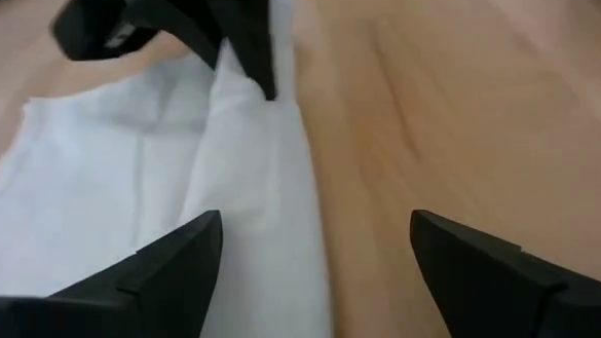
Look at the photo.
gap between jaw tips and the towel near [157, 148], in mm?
128
